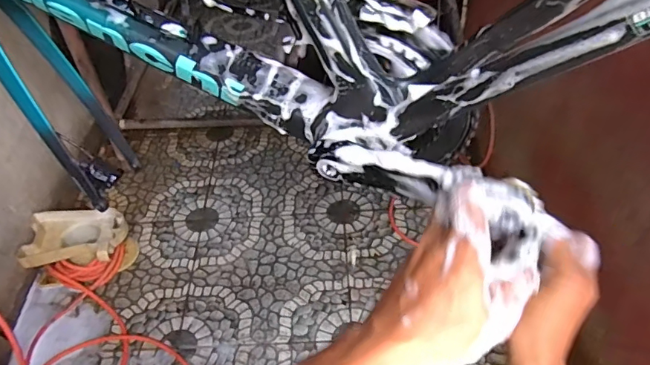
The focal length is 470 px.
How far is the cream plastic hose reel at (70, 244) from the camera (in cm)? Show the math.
Edge pixels: (19, 248), (138, 253)
Physical span ~ 31.1 cm
Span in the image = sqrt((138 - 19)**2 + (253 - 248)**2) = 119 px
Depth = focal length * physical span / span in the image = 470 * 31.1 / 119 = 122.8 cm
